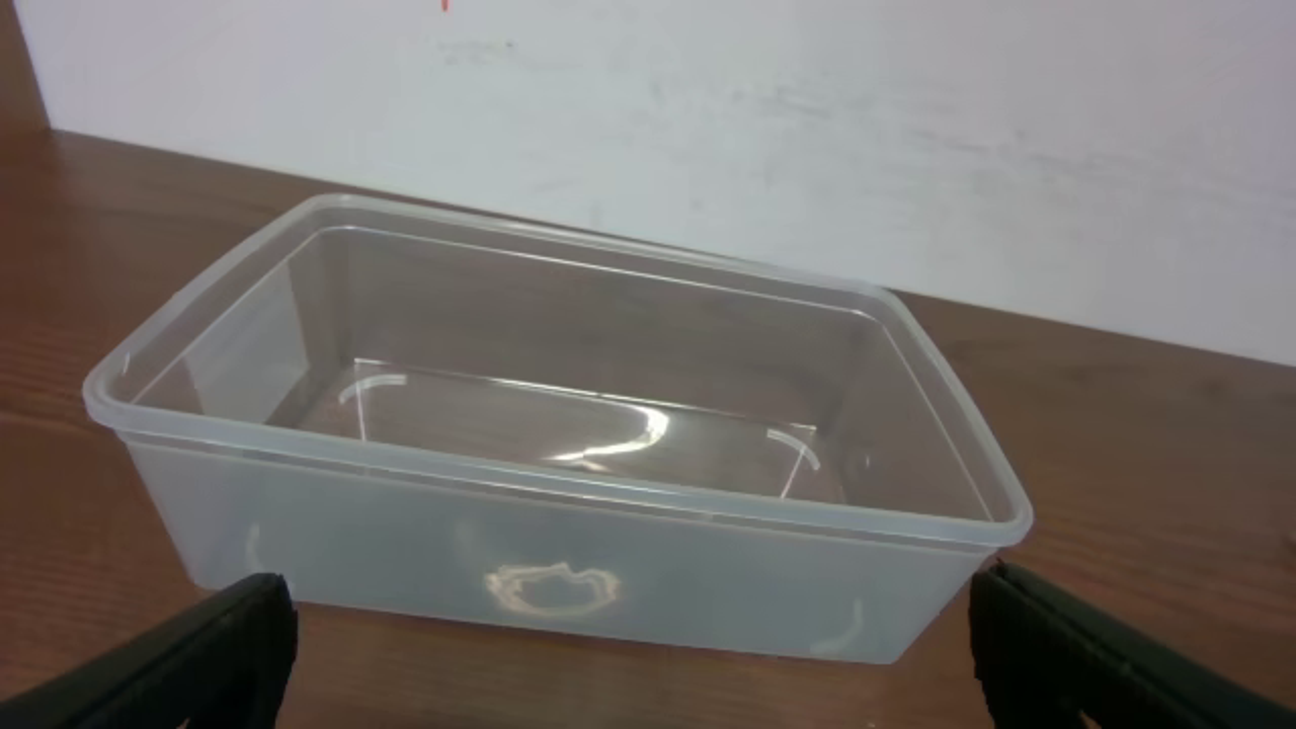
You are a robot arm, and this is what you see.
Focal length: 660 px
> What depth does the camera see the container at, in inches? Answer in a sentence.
It's about 14 inches away.
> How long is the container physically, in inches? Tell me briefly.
About 12 inches.
